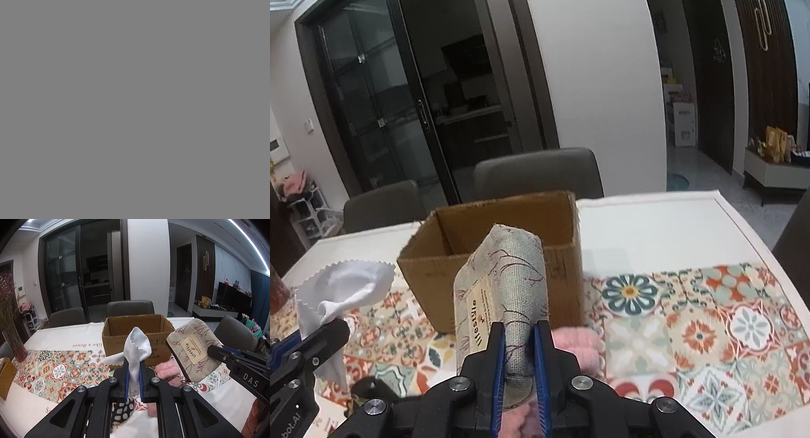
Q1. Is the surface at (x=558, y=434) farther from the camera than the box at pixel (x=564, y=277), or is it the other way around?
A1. The box at pixel (x=564, y=277).

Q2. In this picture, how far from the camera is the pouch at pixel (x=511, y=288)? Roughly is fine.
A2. 12 centimetres.

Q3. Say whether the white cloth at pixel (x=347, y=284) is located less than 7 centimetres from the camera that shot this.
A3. No.

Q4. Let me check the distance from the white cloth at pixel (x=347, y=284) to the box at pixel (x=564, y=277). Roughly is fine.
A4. 22 centimetres.

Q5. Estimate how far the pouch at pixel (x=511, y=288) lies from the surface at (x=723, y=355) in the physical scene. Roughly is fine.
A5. 33 centimetres.

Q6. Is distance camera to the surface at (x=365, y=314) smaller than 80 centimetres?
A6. Yes.

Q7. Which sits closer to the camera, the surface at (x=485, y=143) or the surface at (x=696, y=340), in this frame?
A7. The surface at (x=696, y=340).

